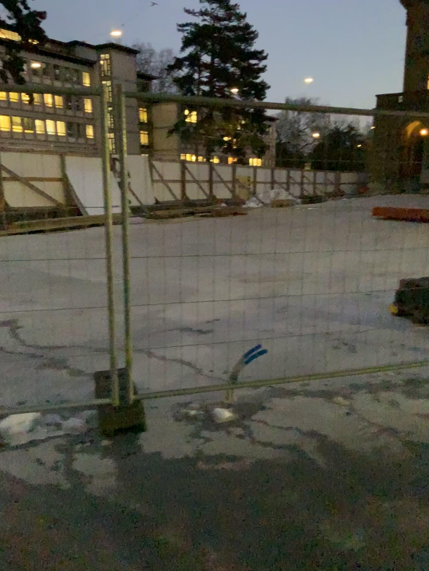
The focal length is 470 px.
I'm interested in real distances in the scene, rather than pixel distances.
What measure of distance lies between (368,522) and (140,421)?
1.42 m

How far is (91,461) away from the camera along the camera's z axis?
8.34 feet

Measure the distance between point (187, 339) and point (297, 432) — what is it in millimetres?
1721

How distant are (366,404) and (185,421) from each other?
4.17 feet

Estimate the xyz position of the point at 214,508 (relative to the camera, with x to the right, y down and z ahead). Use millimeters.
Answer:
(4, 1082, 2227)

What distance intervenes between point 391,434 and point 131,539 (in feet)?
5.54

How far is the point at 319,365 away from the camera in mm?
3893

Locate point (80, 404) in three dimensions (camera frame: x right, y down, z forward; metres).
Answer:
(-0.86, 0.80, 3.05)

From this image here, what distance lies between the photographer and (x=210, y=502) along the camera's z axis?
2.27 metres

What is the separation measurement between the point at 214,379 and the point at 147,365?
22.2 inches

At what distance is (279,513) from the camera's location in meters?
2.21

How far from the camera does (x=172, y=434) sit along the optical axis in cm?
282

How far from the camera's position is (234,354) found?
4.08 meters

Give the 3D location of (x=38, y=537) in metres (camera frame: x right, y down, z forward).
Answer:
(-0.75, 1.10, 2.01)

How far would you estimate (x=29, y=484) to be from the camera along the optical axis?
2352 mm

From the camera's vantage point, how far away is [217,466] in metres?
2.54

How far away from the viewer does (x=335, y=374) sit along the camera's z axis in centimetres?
372
